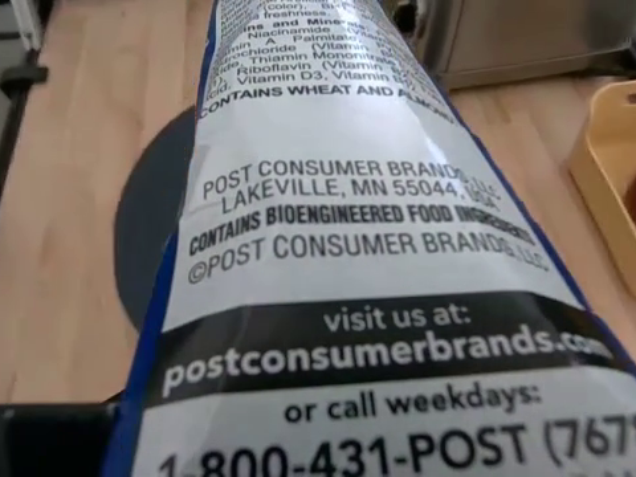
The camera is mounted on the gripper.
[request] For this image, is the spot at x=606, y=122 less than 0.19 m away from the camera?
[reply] Nope
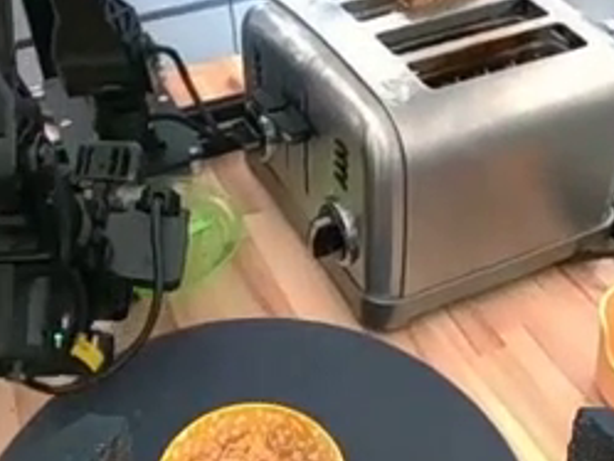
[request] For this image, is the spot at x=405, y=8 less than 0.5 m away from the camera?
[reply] Nope
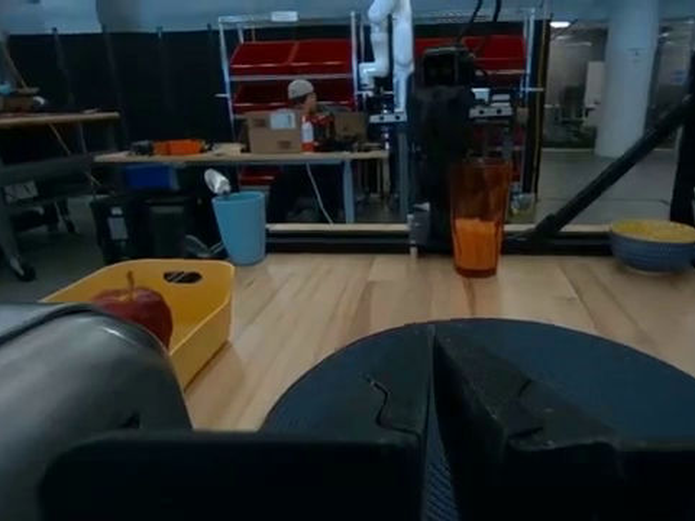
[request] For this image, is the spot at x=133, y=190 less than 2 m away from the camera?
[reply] Nope
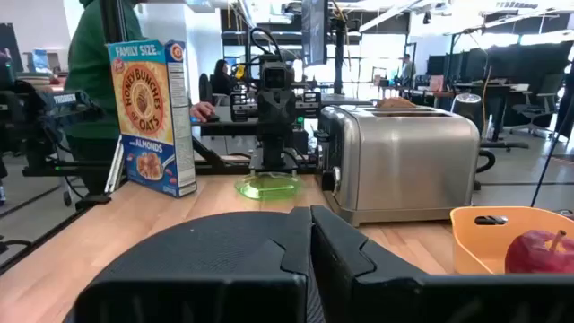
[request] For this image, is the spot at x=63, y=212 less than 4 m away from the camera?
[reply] Yep
